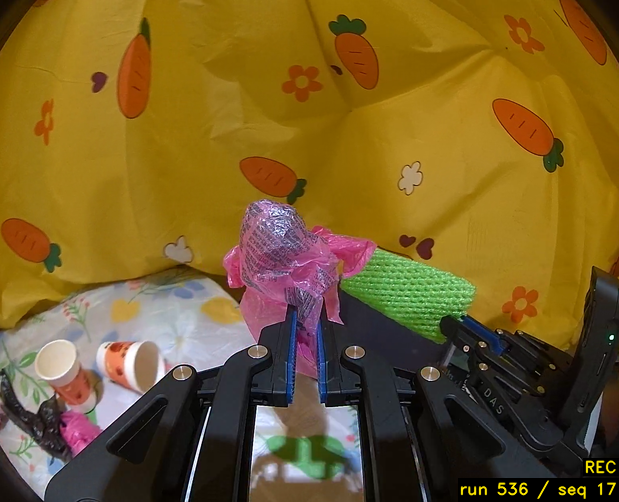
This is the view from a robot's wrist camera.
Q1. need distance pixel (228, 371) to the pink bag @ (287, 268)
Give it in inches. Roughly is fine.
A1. Roughly 2 inches.

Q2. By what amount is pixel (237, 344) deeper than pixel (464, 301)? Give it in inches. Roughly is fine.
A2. Approximately 6 inches.

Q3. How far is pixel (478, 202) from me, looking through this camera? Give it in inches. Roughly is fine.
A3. Looks like 14 inches.

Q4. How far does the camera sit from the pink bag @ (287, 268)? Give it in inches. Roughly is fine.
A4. Roughly 4 inches.

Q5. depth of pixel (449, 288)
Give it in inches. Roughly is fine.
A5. 7 inches from the camera.

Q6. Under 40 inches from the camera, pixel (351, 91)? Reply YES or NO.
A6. YES.

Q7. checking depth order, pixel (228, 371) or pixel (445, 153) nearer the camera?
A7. It looks like pixel (228, 371) is nearer.

